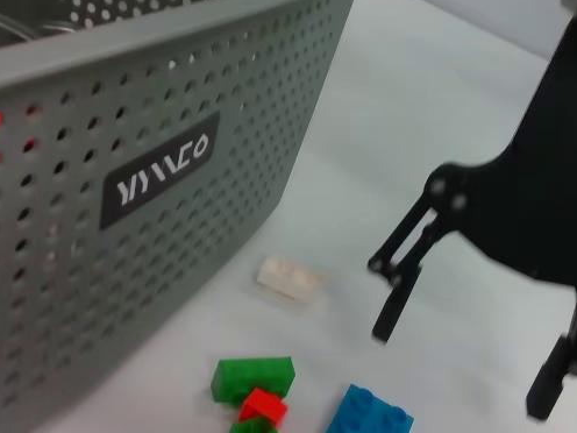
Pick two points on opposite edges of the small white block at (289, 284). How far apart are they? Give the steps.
Real size ≈ 1.8 cm
Endpoints: (284, 297), (299, 264)
Size in the image = √((299 - 284)² + (297 - 264)²) = 36 px
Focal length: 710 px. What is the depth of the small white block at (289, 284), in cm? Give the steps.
Distance = focal length · real size / size in the image = 710 · 1.8 / 36 = 35.5 cm
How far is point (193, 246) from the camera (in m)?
0.28
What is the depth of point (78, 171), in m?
0.19
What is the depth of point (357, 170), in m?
0.47
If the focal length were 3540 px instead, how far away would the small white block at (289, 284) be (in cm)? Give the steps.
Distance = focal length · real size / size in the image = 3540 · 1.8 / 36 = 177.0 cm
